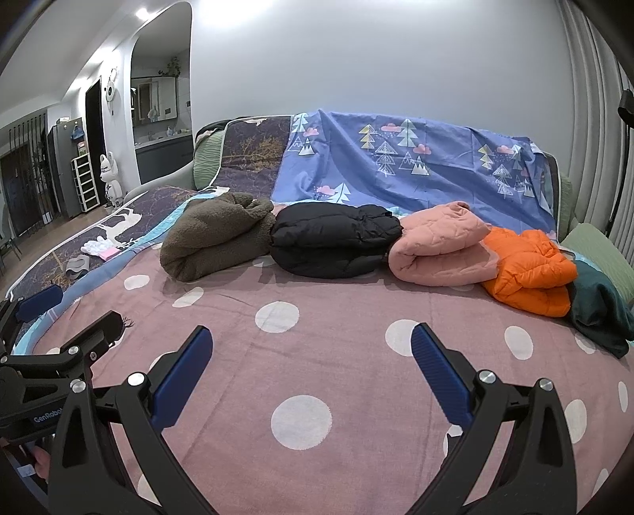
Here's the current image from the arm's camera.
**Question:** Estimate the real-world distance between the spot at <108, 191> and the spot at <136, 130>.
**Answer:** around 40.4 inches

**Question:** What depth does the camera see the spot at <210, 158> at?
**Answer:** around 52.7 inches

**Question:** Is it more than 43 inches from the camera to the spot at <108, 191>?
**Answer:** yep

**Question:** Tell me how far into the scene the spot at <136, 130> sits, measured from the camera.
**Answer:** around 98.5 inches

